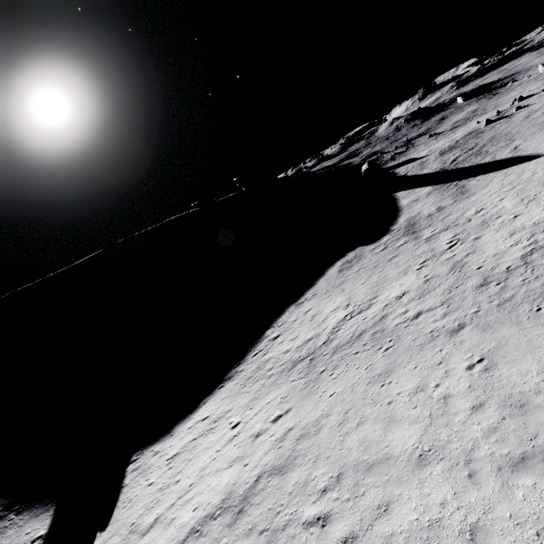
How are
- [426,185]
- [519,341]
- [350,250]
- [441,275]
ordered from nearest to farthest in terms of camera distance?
1. [519,341]
2. [441,275]
3. [350,250]
4. [426,185]

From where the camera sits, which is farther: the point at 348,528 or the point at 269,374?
the point at 269,374

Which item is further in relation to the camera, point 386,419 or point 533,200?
point 533,200

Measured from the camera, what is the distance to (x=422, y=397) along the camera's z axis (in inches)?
417

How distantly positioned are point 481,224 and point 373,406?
18.7 metres

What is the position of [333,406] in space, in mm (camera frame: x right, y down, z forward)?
(2936, 6420, 12961)

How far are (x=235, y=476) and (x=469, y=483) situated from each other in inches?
388

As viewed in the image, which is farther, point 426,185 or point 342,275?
point 426,185

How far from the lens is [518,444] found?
24.7 feet

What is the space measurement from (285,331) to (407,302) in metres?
10.8

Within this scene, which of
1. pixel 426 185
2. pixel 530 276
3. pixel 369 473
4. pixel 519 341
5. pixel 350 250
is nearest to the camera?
pixel 369 473

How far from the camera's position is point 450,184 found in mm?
35281

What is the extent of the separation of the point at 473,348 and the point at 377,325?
233 inches

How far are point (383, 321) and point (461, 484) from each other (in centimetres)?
994

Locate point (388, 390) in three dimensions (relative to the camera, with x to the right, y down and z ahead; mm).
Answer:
(5069, 5180, 11883)

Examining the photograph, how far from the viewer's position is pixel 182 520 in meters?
12.4

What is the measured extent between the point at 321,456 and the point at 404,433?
11.1 ft

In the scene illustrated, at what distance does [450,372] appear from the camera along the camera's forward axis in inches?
427

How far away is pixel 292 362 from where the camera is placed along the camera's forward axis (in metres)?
19.1

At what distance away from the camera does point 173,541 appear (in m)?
11.7

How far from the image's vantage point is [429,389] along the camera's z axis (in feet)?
35.1

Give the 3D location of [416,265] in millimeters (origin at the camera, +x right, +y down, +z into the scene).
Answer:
(11264, -498, 21266)

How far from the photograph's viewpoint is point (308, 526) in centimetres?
880
